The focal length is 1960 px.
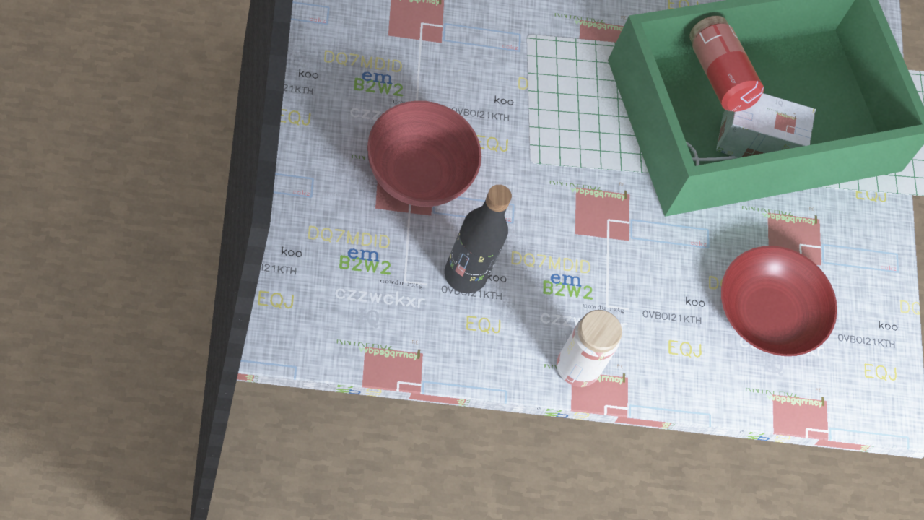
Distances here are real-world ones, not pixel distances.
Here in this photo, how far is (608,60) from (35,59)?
125.5cm

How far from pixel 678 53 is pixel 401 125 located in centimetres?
44.5

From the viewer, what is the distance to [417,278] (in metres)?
2.643

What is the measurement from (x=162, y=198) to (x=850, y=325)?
4.461ft

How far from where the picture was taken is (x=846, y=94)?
9.515 ft

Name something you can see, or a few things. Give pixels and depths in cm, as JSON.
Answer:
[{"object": "bottle", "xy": [478, 243], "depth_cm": 252.0}, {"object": "box", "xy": [765, 128], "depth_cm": 274.8}]

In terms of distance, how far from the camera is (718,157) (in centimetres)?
281.2

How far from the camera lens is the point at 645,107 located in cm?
274.9

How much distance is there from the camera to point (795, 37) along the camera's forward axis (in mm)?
2928

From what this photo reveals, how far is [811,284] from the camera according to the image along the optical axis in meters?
2.728

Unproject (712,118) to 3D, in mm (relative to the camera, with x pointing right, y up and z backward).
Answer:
(362, 204, -2838)

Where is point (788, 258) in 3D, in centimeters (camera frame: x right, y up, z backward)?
(45.5, 0.3, -272.9)

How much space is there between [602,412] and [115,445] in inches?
41.51

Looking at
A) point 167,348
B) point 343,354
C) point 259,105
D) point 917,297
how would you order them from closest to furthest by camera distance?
point 259,105 < point 343,354 < point 917,297 < point 167,348

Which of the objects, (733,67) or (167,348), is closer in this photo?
(733,67)

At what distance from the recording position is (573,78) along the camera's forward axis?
282.8cm

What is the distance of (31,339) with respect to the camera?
3.370 metres

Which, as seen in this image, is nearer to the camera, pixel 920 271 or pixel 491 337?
pixel 491 337
